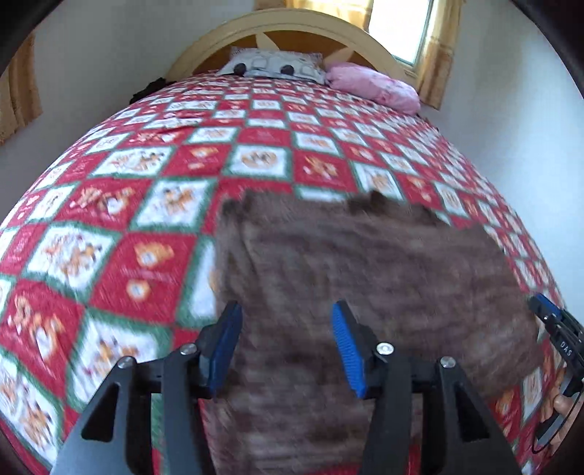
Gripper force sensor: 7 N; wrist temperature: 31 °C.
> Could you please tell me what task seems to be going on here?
Folding or spreading out cloth
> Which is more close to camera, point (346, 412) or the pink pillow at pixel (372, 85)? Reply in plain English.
Going with point (346, 412).
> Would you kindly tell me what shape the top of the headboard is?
The top of the headboard is a rounded arch.
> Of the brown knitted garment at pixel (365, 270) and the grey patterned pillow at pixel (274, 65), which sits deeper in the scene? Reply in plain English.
That would be the grey patterned pillow.
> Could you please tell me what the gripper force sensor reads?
7 N
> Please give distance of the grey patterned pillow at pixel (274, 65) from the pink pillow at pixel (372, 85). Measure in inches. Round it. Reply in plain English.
The distance is about 22 inches.
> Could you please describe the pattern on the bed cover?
It has a checked pattern of red and white squares with small printed figures.
